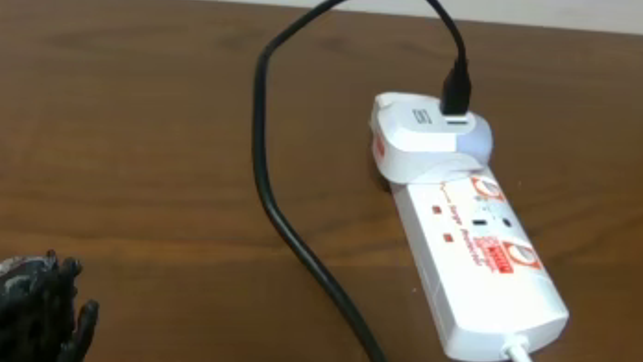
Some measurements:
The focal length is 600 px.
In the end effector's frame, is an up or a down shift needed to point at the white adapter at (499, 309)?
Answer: Down.
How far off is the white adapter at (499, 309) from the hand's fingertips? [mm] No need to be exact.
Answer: 211 mm.
